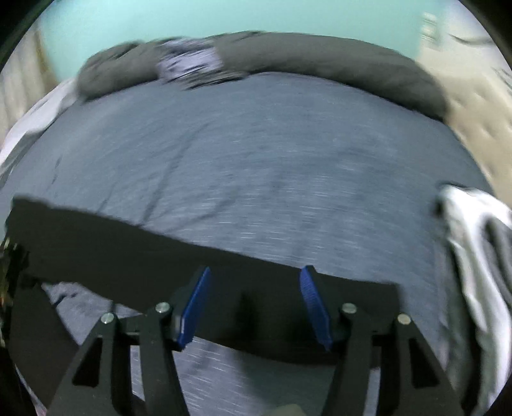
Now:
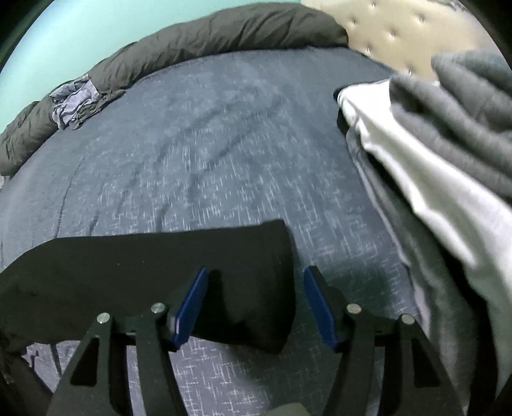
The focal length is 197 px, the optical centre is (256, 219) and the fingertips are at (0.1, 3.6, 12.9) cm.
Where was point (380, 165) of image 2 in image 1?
[454, 257]
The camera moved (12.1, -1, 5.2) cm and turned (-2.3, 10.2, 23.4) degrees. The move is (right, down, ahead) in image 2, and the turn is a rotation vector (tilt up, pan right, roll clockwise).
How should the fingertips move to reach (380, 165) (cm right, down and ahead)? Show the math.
Same point in image 1: (454, 257)
Lens distortion: too large to triangulate
Estimated depth ≈ 16.0 cm
Right of the camera ≈ 12.3 cm
Down from the camera ≈ -5.3 cm
Offset = (right, down, depth) - fingertips = (12.3, -5.3, 16.0) - (0.1, 3.6, 12.9) = (12.2, -8.9, 3.1) cm
Would closing now pinch that exact spot? no
